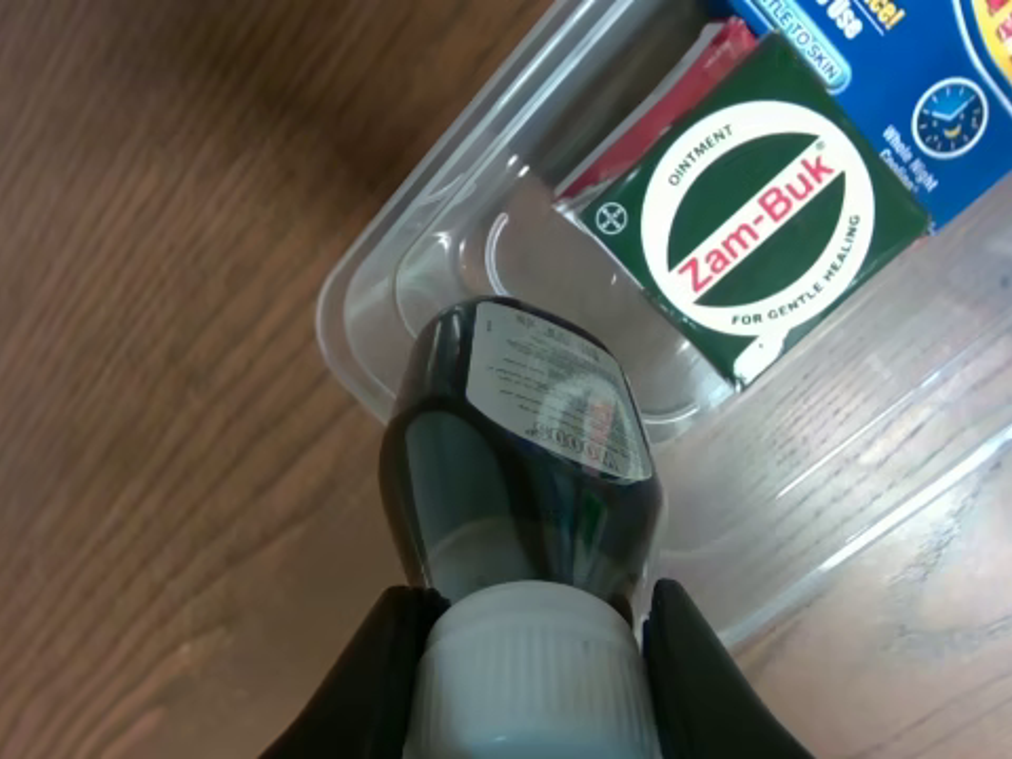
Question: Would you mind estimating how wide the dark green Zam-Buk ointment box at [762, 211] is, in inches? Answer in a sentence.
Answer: The real width of the dark green Zam-Buk ointment box at [762, 211] is roughly 2.4 in.

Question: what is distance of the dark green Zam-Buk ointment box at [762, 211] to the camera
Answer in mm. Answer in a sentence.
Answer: The dark green Zam-Buk ointment box at [762, 211] appears at a camera distance of 164 mm.

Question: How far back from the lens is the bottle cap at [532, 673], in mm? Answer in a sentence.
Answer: The bottle cap at [532, 673] has a depth from the camera of 68 mm.

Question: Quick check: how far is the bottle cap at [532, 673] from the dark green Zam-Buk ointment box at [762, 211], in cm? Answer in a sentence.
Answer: The bottle cap at [532, 673] and the dark green Zam-Buk ointment box at [762, 211] are 13.3 cm apart.

